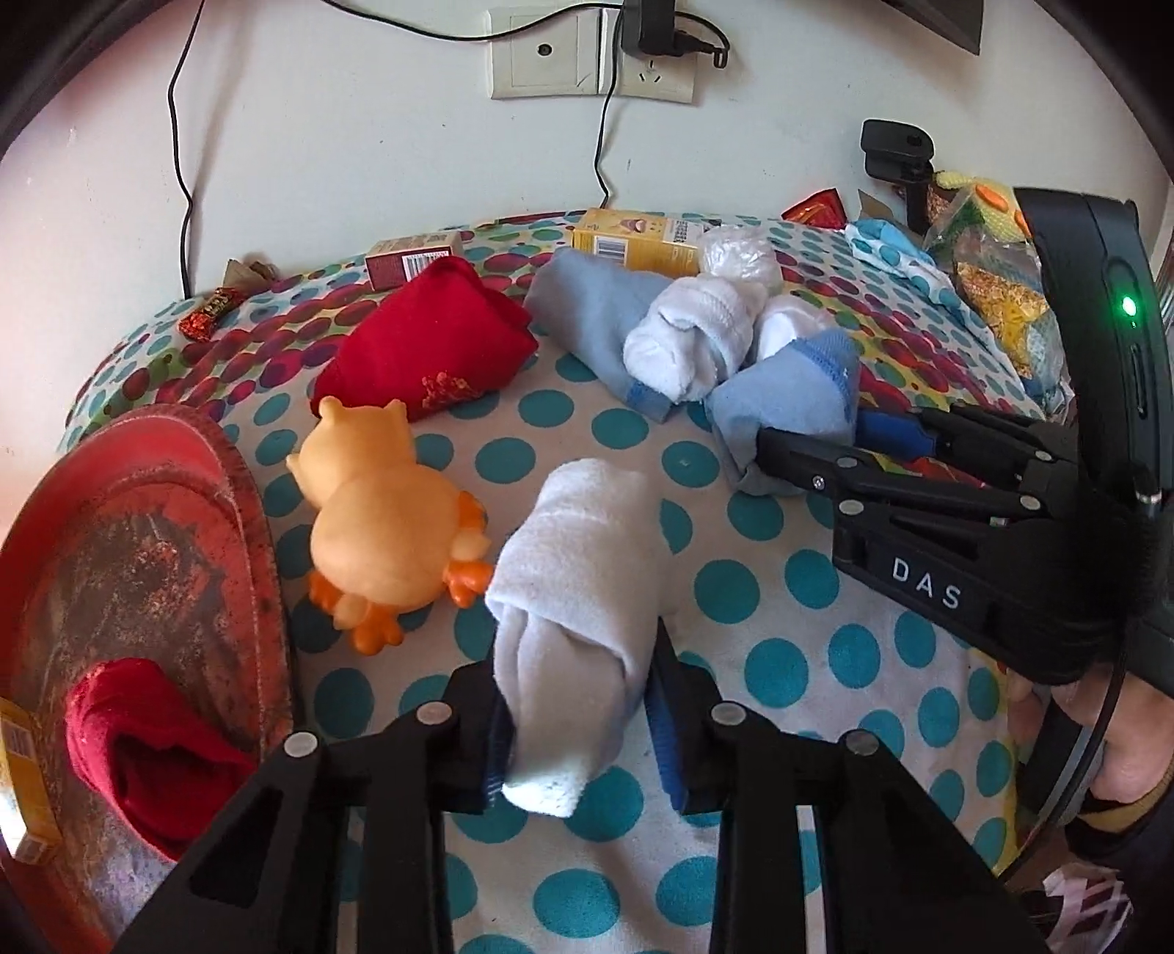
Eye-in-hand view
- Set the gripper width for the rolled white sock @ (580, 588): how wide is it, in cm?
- 3.6 cm wide.
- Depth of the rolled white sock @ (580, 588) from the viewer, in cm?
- It's 9.8 cm away.
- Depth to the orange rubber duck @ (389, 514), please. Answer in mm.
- It's about 116 mm away.
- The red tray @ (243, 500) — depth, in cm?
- The depth is 12.1 cm.
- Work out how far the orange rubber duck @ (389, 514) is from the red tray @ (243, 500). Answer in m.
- They're about 0.062 m apart.
